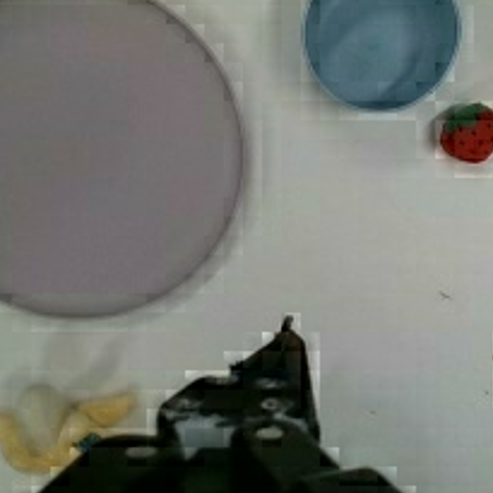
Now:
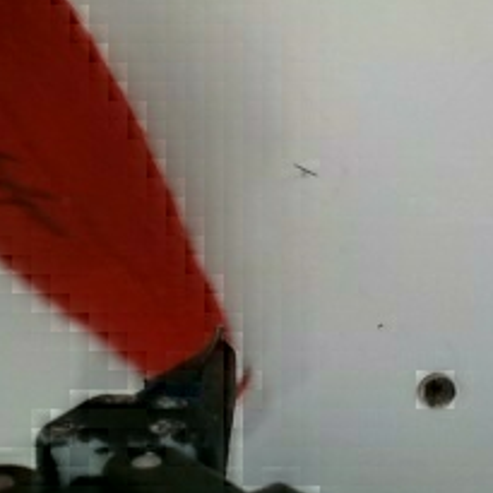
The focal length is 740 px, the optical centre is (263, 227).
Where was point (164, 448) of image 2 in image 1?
on the gripper
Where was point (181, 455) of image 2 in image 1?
on the gripper
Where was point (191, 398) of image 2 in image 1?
on the gripper
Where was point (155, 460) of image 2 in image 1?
on the gripper
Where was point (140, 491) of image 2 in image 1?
on the gripper
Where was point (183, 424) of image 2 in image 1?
on the gripper
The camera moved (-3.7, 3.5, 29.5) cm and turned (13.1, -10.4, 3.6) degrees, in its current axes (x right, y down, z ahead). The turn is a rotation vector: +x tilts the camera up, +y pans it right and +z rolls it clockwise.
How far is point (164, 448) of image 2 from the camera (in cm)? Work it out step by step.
In image 1: it moves with the camera, so can't triangulate
Depth by eye ≈ 10.5 cm
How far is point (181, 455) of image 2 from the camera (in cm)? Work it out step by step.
In image 1: it moves with the camera, so can't triangulate
Depth by eye ≈ 10.4 cm
